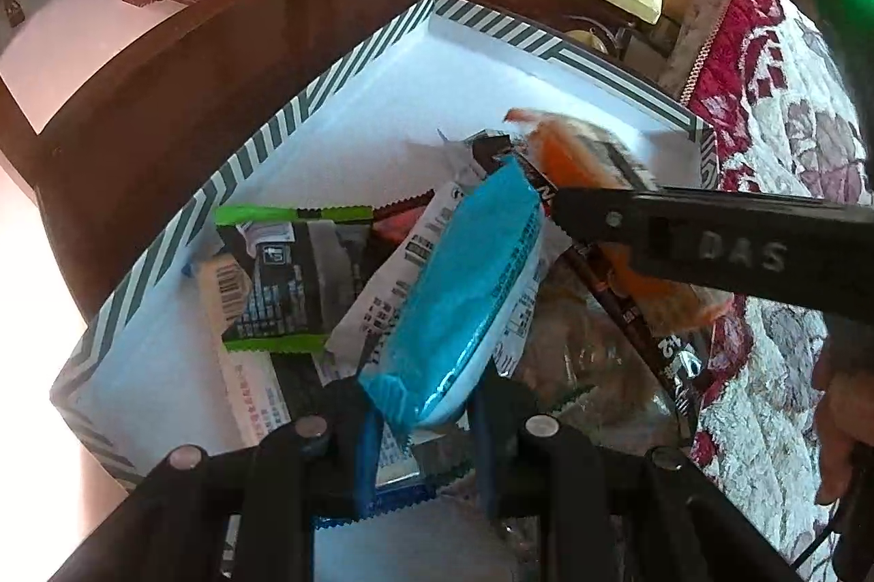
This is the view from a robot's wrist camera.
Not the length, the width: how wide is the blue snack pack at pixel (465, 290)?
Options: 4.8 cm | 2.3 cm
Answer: 2.3 cm
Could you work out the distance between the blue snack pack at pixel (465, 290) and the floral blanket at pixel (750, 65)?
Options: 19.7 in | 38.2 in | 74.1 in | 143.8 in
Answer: 19.7 in
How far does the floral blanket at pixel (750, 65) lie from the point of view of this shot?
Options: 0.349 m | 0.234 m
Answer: 0.349 m
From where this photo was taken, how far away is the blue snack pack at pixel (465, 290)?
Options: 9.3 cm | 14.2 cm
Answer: 9.3 cm
